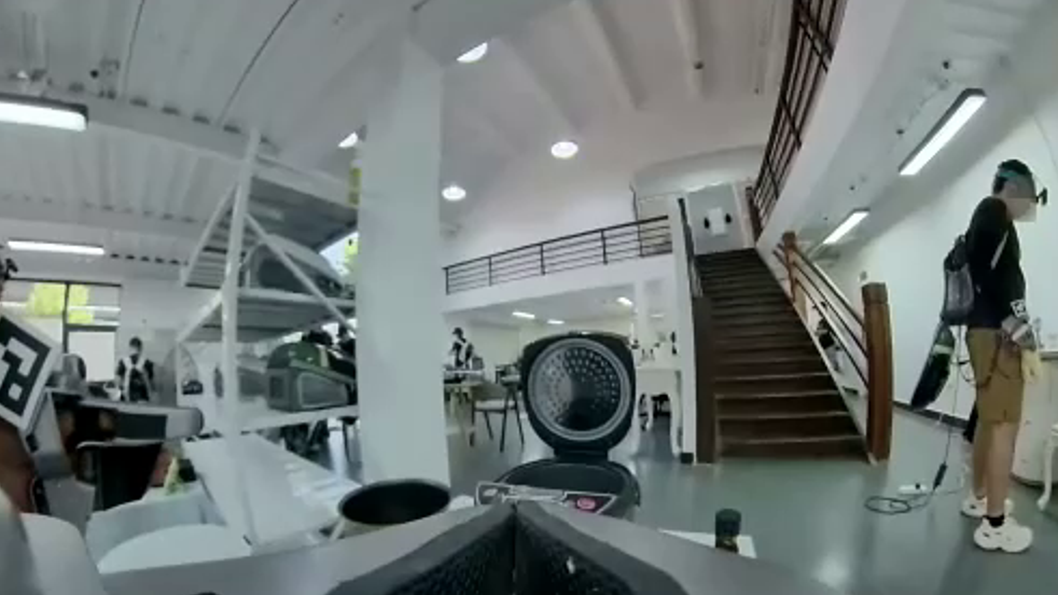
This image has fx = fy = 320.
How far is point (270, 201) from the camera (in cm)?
105.0
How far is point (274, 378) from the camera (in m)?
1.060
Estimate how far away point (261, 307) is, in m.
1.072
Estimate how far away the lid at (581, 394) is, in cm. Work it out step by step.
True size ≈ 24.8 cm
Edges: (524, 394), (634, 394)
Size in pixels = 634 - 524 = 110 px
Distance = focal length * true size / size in pixels = 320 * 24.8 / 110 = 72.1 cm
